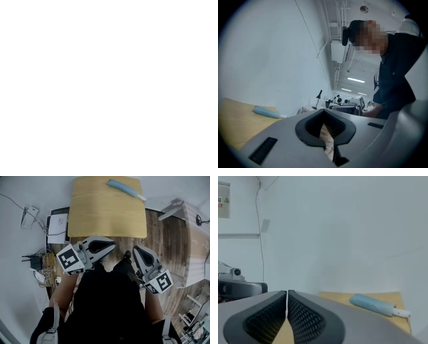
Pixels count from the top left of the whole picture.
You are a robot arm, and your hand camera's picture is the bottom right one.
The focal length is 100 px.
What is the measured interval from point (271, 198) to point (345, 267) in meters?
1.232

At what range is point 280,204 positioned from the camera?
98.1 centimetres

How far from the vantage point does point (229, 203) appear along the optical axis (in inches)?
30.08

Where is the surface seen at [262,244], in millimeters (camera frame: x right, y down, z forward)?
(-855, -209, 1214)

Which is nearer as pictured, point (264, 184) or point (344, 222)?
point (344, 222)

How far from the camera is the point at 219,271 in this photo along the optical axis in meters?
0.148

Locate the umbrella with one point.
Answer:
(375, 305)

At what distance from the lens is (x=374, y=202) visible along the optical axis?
0.634 meters

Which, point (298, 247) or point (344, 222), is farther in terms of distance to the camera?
point (298, 247)

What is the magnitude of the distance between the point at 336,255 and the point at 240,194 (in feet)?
4.986

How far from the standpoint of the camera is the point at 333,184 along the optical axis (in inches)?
27.82

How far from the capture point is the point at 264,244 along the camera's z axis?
1229mm

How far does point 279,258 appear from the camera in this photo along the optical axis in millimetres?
1138

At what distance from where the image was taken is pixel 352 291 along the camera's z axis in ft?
2.740

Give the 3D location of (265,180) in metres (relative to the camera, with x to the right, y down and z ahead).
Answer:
(-0.776, -1.203, 1.015)

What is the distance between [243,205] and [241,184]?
39.6cm

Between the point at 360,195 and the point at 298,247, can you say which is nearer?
the point at 360,195

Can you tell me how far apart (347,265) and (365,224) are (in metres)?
0.325
